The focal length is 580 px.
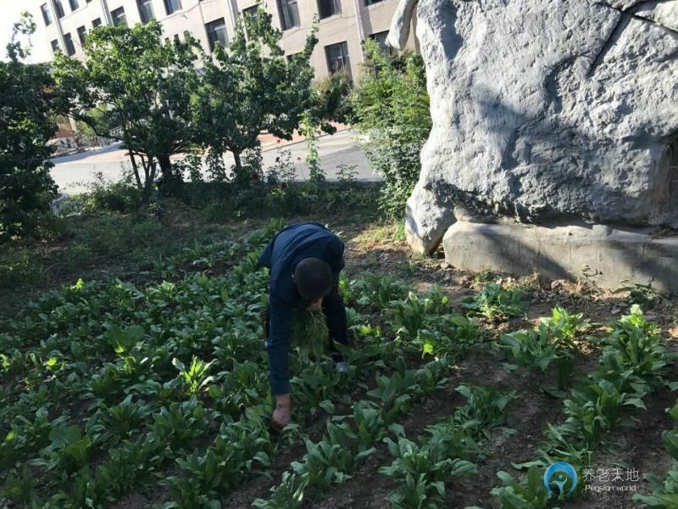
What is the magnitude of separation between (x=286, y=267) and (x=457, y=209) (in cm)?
287

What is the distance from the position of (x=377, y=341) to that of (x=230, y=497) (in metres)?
1.58

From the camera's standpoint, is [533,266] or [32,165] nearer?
[533,266]

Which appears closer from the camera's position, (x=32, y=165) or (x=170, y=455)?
(x=170, y=455)

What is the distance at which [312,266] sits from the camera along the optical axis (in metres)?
2.93

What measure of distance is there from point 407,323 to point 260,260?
4.20ft

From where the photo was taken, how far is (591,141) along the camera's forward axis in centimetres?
452

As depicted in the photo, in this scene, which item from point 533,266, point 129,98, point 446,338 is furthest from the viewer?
point 129,98

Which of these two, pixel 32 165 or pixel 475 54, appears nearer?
pixel 475 54

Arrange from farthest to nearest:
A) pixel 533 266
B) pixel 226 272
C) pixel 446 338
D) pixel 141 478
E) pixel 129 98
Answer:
pixel 129 98 > pixel 226 272 > pixel 533 266 > pixel 446 338 > pixel 141 478

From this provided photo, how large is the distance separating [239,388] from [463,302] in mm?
1985

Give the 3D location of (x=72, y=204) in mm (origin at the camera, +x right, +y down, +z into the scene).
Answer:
(-5598, -1059, 12086)

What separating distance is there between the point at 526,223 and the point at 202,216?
20.7 feet

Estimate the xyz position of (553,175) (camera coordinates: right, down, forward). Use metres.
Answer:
(1.78, -0.66, 4.77)

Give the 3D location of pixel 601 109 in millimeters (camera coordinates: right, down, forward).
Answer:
(2019, -1112, 4430)

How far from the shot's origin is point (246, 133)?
9992 millimetres

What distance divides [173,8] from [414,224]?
3131cm

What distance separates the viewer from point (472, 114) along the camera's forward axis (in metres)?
5.25

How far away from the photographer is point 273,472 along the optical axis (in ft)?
10.7

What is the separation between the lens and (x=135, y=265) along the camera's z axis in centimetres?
771

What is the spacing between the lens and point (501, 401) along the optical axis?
10.9ft

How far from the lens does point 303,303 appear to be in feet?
11.3

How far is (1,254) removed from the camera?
27.7 ft
